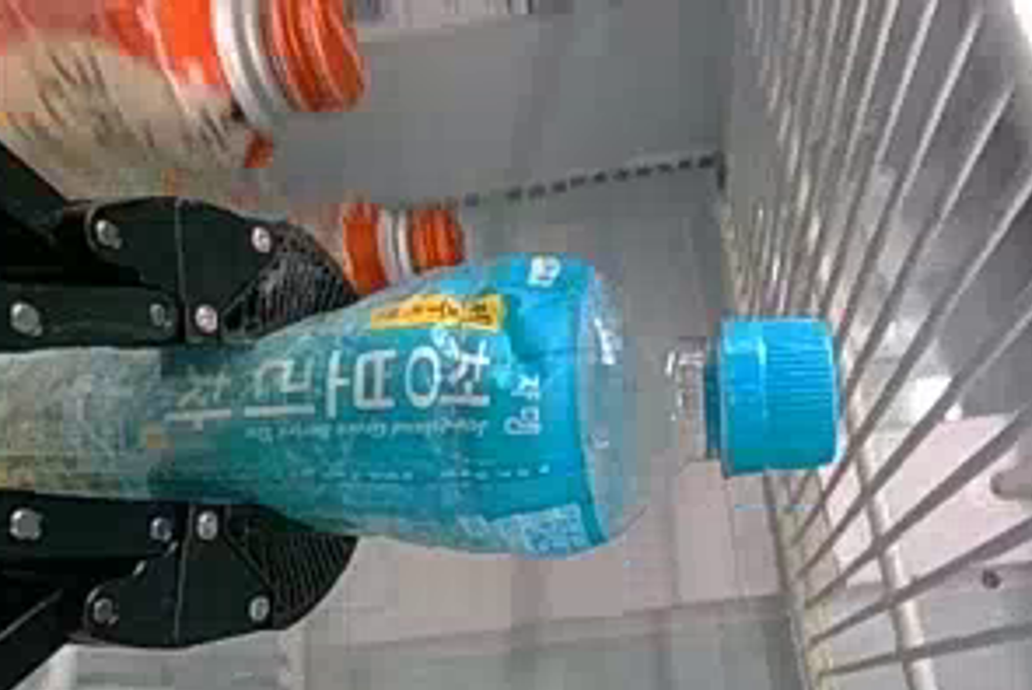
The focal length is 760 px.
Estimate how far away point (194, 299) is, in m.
0.137
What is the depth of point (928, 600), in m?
0.411
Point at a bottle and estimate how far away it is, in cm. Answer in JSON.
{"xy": [453, 415], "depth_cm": 12.5}
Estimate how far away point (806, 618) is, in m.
0.391
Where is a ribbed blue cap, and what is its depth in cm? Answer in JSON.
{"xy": [778, 380], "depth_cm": 13.8}
